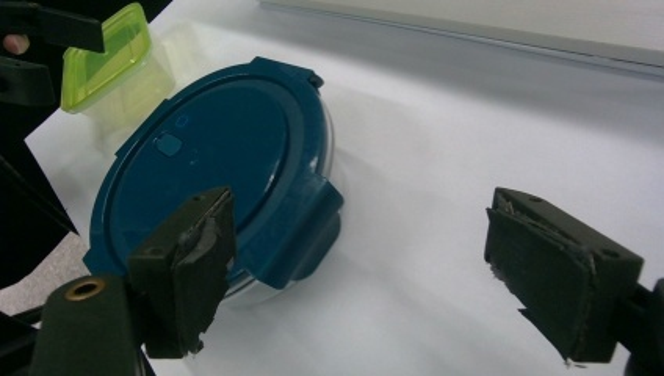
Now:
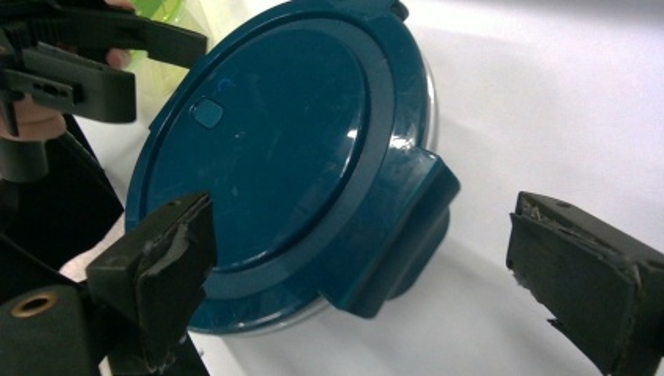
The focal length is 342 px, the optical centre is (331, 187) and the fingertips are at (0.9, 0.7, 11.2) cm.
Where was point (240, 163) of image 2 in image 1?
[194, 183]
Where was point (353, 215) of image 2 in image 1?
[272, 218]
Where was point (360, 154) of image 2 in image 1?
[279, 177]
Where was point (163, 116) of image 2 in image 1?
[129, 145]
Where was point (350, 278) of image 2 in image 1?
[266, 255]
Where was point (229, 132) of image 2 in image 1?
[185, 159]
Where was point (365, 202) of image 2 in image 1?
[280, 209]
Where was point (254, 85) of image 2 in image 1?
[207, 125]
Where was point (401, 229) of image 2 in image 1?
[303, 225]
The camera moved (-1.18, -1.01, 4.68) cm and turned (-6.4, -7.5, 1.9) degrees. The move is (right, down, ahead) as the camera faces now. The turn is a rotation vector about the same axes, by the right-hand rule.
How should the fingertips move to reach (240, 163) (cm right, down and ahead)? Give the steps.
In image 1: (194, 183)
Lens distortion: small, but the parallax is too slight for a reliable depth
Depth by eye ≈ 13.0 cm
Right of the camera = (x − centre x) × depth ÷ focal length = (240 − 331) × 13.0 ÷ 342 = -3.5 cm
Down from the camera = (y − centre y) × depth ÷ focal length = (163 − 187) × 13.0 ÷ 342 = -0.9 cm
From the fingertips = (right, down, depth) − fingertips = (-3.5, -0.9, 13.0) − (0.9, 0.7, 11.2) = (-4.4, -1.6, 1.8) cm
Between the fingers? no
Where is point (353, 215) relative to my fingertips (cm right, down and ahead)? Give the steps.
In image 1: (272, 218)
Lens distortion: small
Without the rotation = (272, 218) rotated by (6.4, 7.5, -1.9) degrees = (318, 181)
Shift in x = 318 − 353 = -35 px
Pixels from centre = 318 − 331 = -13 px
Depth = (focal length × move right − pixels from centre × move ahead) ÷ shift = (342 × (-1.18) − (-13) × 4.68) ÷ (-35) = (-403.56 − (-60.84)) ÷ (-35) = -342.72 ÷ (-35) = 9.8 cm
Right of the camera = (x − centre x) × depth ÷ focal length = (353 − 331) × 9.8 ÷ 342 = 0.6 cm
Down from the camera = (y − centre y) × depth ÷ focal length = (215 − 187) × 9.8 ÷ 342 = 0.8 cm
From the fingertips = (right, down, depth) − fingertips = (0.6, 0.8, 9.8) − (0.9, 0.7, 11.2) = (-0.3, 0.1, -1.4) cm
Between the fingers? yes
